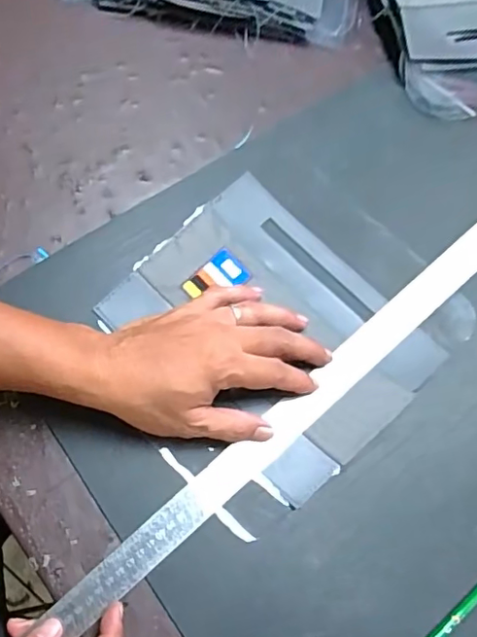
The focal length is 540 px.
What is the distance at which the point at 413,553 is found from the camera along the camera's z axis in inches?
15.76

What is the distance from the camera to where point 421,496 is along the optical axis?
42.1 centimetres

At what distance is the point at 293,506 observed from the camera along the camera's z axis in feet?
1.302

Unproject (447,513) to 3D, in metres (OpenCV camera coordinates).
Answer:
(0.150, 0.149, 0.420)

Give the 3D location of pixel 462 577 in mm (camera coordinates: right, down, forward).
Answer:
(159, 189, 399)

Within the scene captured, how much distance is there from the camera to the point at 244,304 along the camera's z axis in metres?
0.430

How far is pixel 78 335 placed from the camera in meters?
0.371

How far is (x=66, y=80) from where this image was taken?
52.2 cm

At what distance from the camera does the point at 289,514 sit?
39.3 cm

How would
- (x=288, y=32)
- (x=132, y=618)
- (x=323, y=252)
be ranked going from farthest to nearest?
(x=288, y=32) > (x=323, y=252) > (x=132, y=618)

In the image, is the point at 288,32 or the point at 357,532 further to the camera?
the point at 288,32

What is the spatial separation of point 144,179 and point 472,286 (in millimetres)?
278

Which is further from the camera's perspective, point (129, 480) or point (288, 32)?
point (288, 32)

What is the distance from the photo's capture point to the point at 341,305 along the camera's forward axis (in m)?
0.477

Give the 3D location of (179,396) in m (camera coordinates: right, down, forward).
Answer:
(-0.041, 0.055, 0.365)

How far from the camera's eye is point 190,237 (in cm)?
47.4

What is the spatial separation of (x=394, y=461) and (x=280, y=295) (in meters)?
0.155

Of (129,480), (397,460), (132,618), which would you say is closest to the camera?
(132,618)

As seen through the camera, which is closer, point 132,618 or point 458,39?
point 132,618

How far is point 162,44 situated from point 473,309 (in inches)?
13.70

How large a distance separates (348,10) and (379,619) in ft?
1.721

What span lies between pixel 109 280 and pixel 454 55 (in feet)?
1.164

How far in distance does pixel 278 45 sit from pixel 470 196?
0.213 meters
